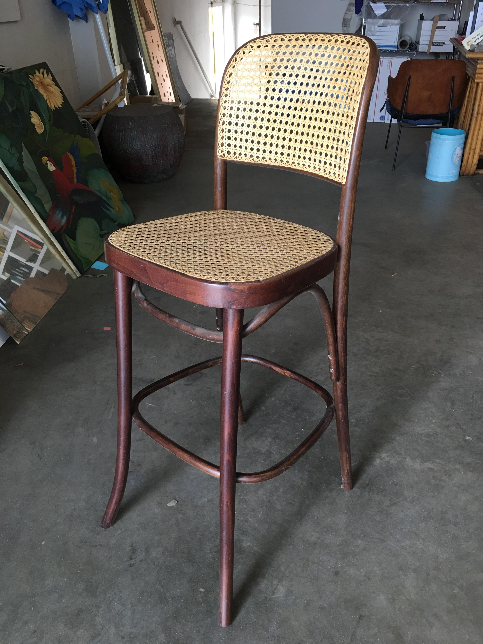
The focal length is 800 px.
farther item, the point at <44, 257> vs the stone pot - the stone pot
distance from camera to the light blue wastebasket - 16 ft
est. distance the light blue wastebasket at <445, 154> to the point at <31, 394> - 10 ft
